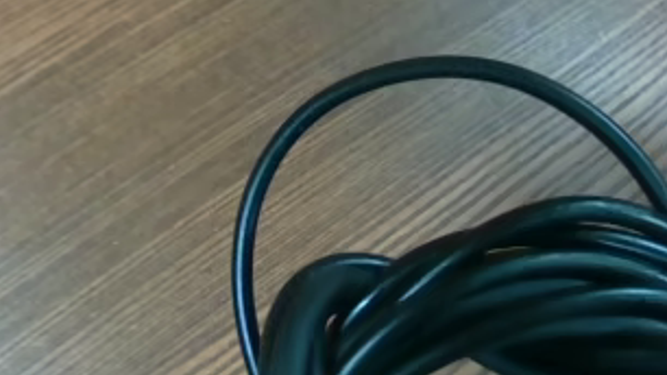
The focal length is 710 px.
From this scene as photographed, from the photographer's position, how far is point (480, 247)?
110 mm

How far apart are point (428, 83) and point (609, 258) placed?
20.0 centimetres

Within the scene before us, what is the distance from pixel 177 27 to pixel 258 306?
11.7cm

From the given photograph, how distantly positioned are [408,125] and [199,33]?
9.4 centimetres

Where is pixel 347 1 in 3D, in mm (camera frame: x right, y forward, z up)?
(6, 305, 79)

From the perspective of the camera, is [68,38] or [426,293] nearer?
[426,293]

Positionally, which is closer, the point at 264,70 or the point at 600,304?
the point at 600,304

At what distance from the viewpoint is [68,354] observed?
25.6 cm

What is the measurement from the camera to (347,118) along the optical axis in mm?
295

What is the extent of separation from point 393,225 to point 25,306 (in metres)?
0.145

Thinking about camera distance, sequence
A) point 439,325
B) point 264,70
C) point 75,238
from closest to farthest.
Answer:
point 439,325 < point 75,238 < point 264,70

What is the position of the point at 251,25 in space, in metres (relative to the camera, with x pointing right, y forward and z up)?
(-0.034, 0.294, 0.067)

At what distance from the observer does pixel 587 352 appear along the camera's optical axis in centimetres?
11.1

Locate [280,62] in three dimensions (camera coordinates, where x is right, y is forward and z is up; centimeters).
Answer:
(-2.2, 29.4, 5.2)

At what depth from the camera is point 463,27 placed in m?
0.314

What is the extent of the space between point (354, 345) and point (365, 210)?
0.190m

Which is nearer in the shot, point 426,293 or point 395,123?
point 426,293

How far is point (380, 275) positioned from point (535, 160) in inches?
8.59

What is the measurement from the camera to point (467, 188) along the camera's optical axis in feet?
0.984

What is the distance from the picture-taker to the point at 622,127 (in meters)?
0.321

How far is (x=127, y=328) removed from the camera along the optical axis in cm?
26.2

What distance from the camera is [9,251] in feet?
0.847

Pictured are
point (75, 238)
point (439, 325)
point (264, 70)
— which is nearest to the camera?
point (439, 325)
